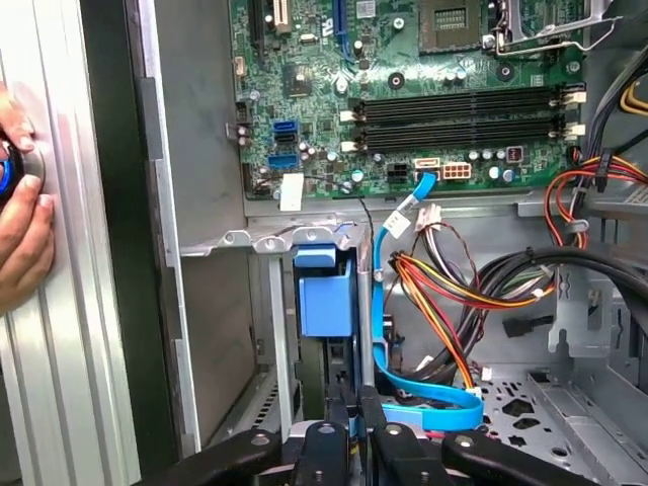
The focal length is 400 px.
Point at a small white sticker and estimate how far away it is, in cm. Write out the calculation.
Pixel: (294, 181)
Opposite edges: (290, 210), (292, 173)
Apparent span = sqrt((292 - 290)^2 + (210 - 173)^2) = 37 px
Real span: about 2.4 cm
Distance = focal length * real span / apparent span = 400 * 2.4 / 37 = 25.9 cm
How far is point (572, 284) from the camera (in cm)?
25.1
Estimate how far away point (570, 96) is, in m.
0.26
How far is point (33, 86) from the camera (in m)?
0.34
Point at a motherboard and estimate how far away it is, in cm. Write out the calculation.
Pixel: (366, 95)
Opposite edges: (236, 99), (584, 95)
Apparent span = sqrt((584 - 236)^2 + (99 - 95)^2) = 348 px
Real span: about 24.1 cm
Distance = focal length * real span / apparent span = 400 * 24.1 / 348 = 27.7 cm
